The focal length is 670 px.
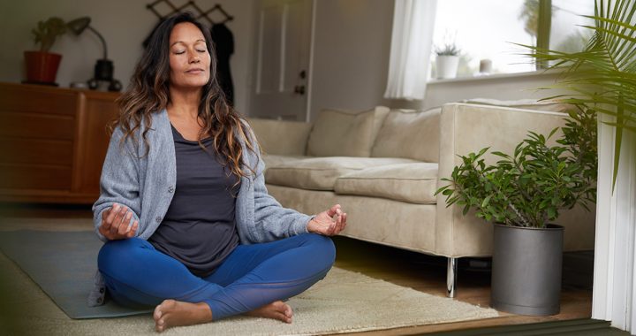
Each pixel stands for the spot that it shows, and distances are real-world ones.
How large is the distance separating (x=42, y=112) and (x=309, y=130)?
2.07m

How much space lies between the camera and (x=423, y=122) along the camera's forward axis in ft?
11.9

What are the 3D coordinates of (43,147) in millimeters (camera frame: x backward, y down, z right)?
(-5113, -158, -2083)

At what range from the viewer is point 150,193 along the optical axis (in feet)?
5.68

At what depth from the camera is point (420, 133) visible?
3576mm

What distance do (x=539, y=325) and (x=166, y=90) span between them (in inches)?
49.5

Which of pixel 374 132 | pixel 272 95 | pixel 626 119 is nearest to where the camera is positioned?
pixel 626 119

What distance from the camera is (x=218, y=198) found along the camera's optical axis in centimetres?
186

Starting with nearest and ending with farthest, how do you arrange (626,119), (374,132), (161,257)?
(161,257), (626,119), (374,132)

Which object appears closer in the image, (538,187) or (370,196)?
(538,187)

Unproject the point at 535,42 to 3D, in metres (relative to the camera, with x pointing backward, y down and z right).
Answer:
(-3.63, -0.68, 1.18)

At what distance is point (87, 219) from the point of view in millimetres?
4602

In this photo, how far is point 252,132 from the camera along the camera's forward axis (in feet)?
6.52

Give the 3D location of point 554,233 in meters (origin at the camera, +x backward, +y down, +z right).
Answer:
(-2.19, 0.21, 0.77)

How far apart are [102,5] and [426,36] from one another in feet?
10.6

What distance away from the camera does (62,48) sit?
19.0 feet

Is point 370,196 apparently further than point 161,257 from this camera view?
Yes

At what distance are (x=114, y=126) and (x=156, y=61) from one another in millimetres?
211

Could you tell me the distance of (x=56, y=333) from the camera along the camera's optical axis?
1.56 m

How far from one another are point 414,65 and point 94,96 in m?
2.60

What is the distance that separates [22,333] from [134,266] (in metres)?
1.41

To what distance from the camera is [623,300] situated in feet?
6.67

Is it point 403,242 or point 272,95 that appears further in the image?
point 272,95
